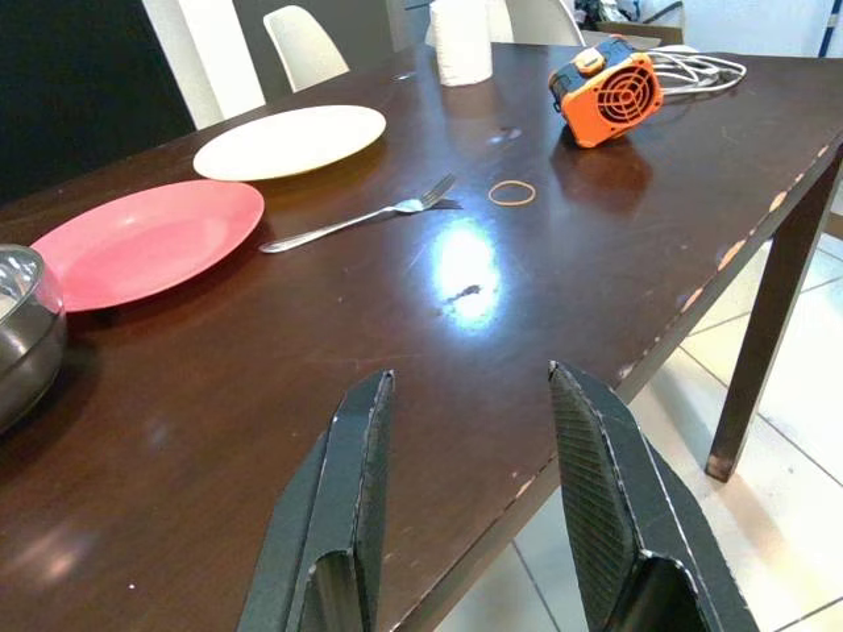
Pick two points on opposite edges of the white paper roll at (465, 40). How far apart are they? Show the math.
True size: about 7.0 cm
Edges: (436, 44), (488, 38)
Size in the image = sqrt((488 - 436)^2 + (44 - 38)^2) = 52 px
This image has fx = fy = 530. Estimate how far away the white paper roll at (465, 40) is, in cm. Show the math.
Depth = focal length * true size / size in the image = 530 * 7.0 / 52 = 71.3 cm
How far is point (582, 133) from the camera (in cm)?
47.8
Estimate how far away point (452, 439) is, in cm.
25.9
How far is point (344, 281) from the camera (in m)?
0.387
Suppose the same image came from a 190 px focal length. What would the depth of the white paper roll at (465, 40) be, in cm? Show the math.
Depth = focal length * true size / size in the image = 190 * 7.0 / 52 = 25.6 cm
